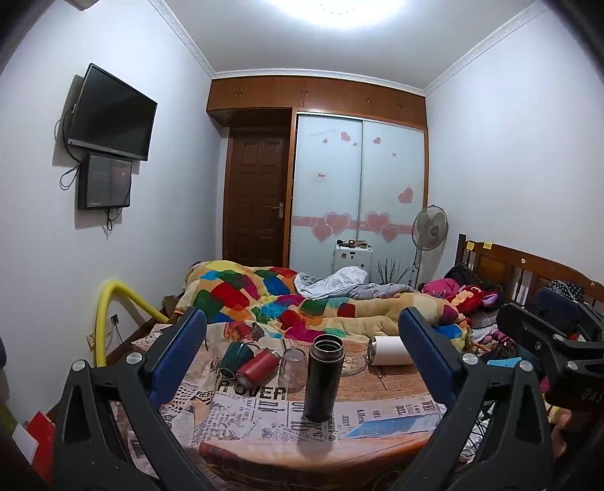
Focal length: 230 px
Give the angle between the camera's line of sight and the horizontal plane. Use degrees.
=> 12 degrees
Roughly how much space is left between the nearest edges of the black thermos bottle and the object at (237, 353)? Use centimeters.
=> 19.2 cm
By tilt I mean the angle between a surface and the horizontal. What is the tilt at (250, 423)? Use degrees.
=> 0 degrees
